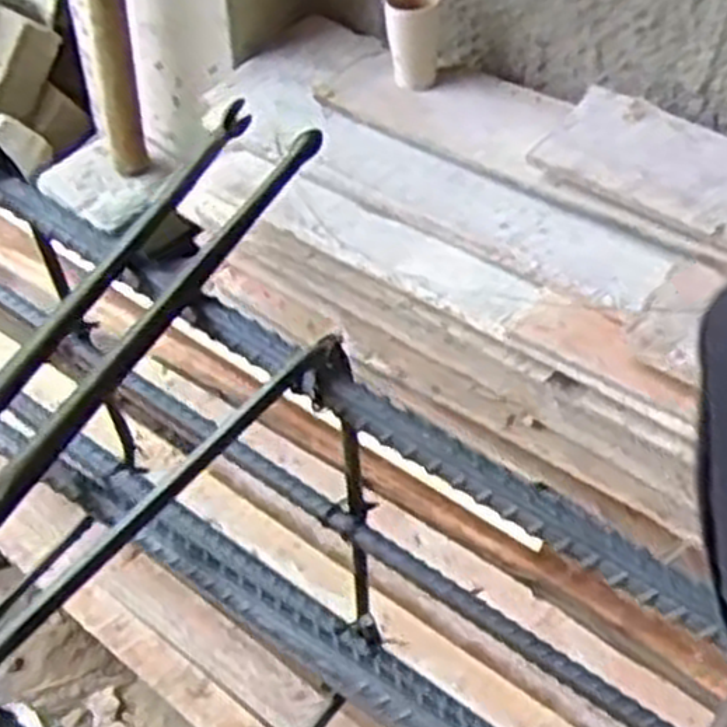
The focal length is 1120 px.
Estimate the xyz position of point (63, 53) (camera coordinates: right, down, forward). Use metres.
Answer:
(-0.580, -0.597, 2.186)

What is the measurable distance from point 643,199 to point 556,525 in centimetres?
108.2

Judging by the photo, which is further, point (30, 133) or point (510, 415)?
point (30, 133)

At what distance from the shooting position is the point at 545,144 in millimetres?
1424

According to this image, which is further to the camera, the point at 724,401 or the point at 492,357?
the point at 492,357

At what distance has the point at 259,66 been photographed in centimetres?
167.4

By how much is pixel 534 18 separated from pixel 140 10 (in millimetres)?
616

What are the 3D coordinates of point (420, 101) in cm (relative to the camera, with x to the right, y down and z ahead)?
(7.7, -35.6, 156.1)

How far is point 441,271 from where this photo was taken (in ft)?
4.613

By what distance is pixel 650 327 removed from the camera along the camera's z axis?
1.258 metres

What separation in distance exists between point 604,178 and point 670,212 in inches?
3.86

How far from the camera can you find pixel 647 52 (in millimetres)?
1452

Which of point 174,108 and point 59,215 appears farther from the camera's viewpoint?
point 174,108

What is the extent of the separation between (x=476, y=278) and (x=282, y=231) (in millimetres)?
285

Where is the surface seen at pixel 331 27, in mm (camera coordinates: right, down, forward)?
(-50, -504, 1725)

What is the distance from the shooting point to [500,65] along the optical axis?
1611mm

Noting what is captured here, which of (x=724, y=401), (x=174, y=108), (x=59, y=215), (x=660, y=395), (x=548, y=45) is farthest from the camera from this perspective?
(x=174, y=108)

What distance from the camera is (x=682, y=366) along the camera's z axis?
1223 millimetres

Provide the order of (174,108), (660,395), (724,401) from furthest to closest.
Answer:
(174,108) > (660,395) > (724,401)

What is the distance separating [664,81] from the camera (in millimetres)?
1457

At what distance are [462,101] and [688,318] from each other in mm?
482

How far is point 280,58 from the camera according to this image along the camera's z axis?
1.694 metres

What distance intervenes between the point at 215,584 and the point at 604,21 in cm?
129.5
